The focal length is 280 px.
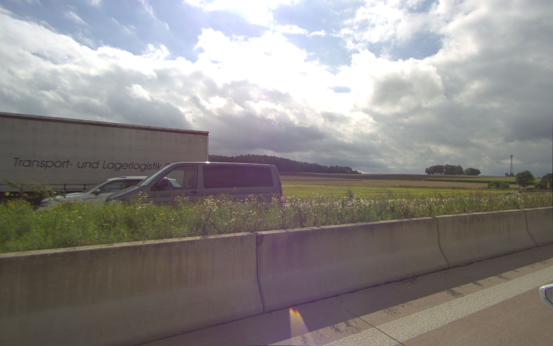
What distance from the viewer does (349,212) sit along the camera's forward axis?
16.0 ft

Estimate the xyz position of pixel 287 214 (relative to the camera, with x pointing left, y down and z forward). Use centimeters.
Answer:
(-13, 58, 433)

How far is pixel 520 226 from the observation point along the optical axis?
6.65 meters

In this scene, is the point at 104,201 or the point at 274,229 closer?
the point at 274,229

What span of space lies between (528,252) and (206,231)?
6.63 meters

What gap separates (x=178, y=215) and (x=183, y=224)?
0.37 meters

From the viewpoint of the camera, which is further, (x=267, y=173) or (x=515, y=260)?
(x=267, y=173)

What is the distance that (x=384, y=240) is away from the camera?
14.3ft

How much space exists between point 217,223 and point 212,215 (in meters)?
0.43

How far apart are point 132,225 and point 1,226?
1276 millimetres

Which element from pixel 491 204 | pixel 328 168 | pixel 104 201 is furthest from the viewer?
pixel 328 168

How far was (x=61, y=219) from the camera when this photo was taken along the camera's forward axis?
10.8 feet

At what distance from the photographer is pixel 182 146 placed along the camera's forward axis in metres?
13.9

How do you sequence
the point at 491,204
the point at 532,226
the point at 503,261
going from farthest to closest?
the point at 532,226 → the point at 491,204 → the point at 503,261

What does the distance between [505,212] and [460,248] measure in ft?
7.06

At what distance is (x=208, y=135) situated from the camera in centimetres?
1456

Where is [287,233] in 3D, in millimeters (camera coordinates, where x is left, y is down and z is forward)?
(-108, 695, 3494)

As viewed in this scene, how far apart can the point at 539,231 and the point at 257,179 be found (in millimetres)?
7654

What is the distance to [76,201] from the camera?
411 centimetres

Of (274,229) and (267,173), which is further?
(267,173)

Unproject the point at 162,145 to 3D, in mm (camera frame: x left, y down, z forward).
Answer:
(5500, -1333, 13469)

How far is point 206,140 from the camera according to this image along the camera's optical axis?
47.5ft

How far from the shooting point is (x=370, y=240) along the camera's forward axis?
166 inches
